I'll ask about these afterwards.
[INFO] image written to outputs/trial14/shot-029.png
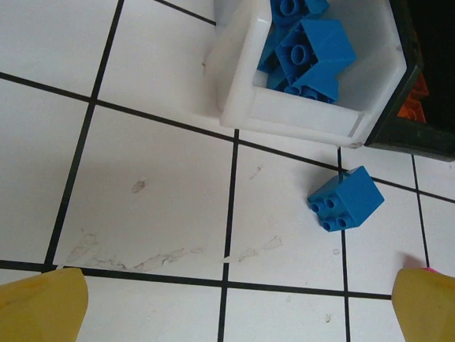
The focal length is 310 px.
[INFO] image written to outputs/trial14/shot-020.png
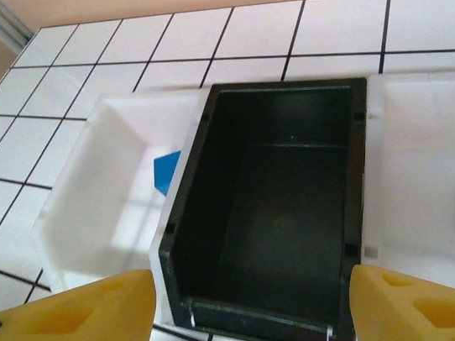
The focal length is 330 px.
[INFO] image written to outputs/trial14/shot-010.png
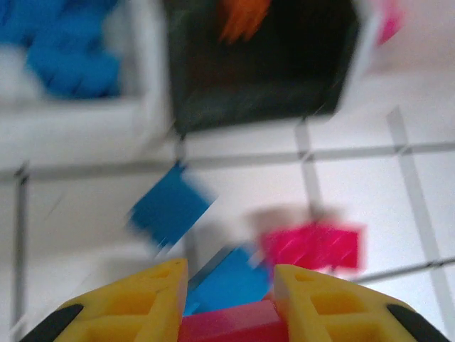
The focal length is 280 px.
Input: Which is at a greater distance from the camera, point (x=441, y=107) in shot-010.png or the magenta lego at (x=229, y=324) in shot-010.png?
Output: Point (x=441, y=107) in shot-010.png
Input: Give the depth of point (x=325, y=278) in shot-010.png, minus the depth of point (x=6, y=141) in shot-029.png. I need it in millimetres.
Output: -92 millimeters
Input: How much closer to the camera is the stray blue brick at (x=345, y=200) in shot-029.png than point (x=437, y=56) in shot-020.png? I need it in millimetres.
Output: 86 millimeters
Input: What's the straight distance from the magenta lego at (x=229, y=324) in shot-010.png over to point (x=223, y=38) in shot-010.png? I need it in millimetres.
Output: Approx. 207 millimeters
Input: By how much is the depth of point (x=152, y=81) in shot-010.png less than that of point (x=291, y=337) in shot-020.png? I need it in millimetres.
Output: 60 millimeters
